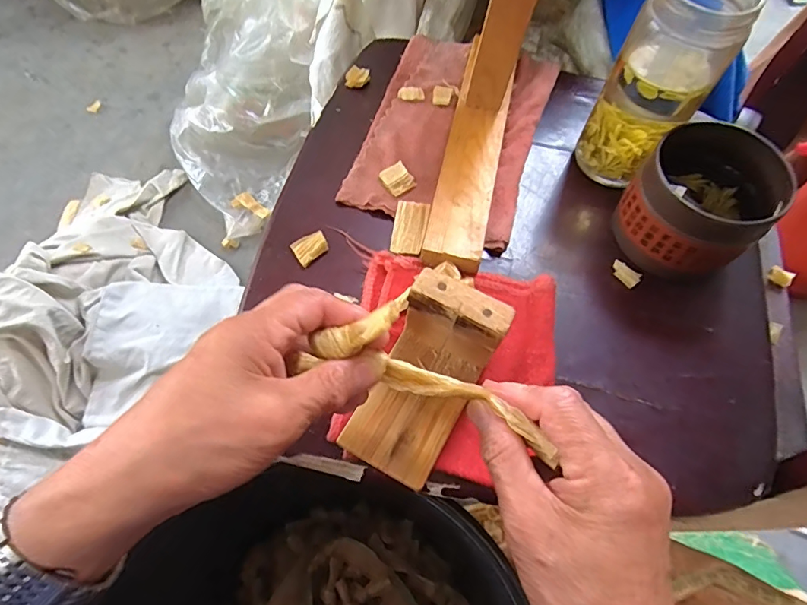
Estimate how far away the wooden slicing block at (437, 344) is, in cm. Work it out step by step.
Opposite edges: (470, 286), (379, 470)
True size ≈ 12.3 cm
Size in the image = sqrt((470 - 379)^2 + (470 - 286)^2) = 205 px
Focal length ≈ 470 px
Depth = focal length * true size / size in the image = 470 * 12.3 / 205 = 28.2 cm
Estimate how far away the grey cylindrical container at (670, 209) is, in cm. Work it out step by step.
Opposite edges: (616, 203), (792, 203)
True size ≈ 13.1 cm
Size in the image = 792 - 616 = 176 px
Depth = focal length * true size / size in the image = 470 * 13.1 / 176 = 35.0 cm
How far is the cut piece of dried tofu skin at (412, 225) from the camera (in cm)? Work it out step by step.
Opposite edges: (413, 201), (404, 255)
True size ≈ 4.4 cm
Size in the image = sqrt((413 - 404)^2 + (255 - 201)^2) = 55 px
Depth = focal length * true size / size in the image = 470 * 4.4 / 55 = 37.6 cm
